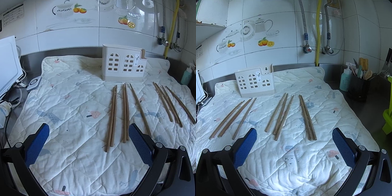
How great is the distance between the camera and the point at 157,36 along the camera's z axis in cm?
43.5

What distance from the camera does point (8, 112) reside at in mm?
219

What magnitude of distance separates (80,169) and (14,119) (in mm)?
261

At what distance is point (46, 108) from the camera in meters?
0.260

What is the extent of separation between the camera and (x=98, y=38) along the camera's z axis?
1.455 ft

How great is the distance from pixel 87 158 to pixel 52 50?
504mm

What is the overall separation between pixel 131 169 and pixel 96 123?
0.457 feet

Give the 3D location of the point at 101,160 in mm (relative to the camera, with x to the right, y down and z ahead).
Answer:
(10, 123, 165)

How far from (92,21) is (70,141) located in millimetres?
512

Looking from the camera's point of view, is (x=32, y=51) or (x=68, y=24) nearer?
(x=68, y=24)

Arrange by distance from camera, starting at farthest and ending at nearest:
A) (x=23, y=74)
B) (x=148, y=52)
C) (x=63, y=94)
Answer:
(x=148, y=52) → (x=23, y=74) → (x=63, y=94)

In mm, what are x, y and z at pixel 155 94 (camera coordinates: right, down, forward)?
(233, -13, 345)

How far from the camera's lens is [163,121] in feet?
0.798

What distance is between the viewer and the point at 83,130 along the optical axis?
21.9 cm

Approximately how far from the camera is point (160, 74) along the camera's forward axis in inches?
20.29

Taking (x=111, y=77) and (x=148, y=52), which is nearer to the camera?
(x=111, y=77)

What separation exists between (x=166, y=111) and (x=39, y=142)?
13.93 inches

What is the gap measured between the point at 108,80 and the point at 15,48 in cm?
49.2

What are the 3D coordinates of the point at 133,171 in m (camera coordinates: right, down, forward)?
(0.075, 0.145, 0.143)

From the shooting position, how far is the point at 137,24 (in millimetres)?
397

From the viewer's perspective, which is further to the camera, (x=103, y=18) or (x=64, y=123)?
(x=103, y=18)

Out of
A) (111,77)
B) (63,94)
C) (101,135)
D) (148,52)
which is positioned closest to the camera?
(101,135)

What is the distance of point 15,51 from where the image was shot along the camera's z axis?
31.8cm
